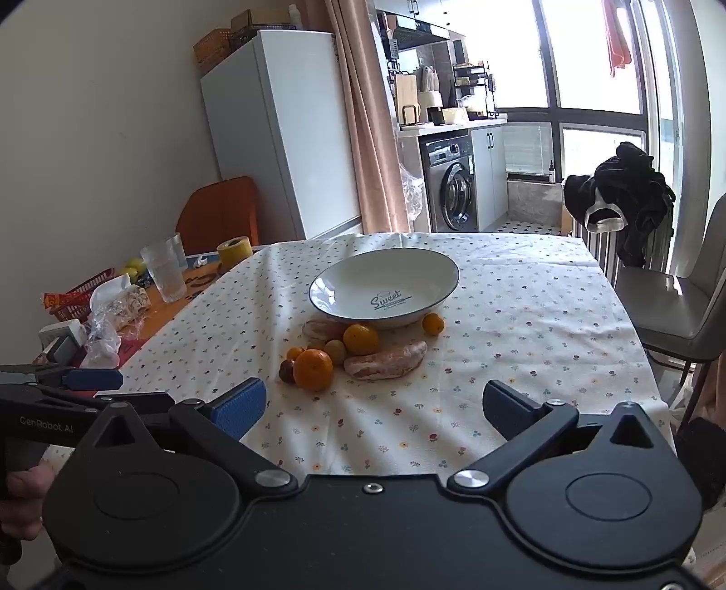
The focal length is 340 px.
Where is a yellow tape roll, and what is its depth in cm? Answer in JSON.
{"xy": [233, 250], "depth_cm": 71.4}
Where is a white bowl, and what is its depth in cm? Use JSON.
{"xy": [391, 287], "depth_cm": 49.8}
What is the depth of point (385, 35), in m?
1.407
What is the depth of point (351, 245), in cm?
67.0
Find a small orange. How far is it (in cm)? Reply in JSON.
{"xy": [313, 365], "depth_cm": 33.1}
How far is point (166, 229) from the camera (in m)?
1.293
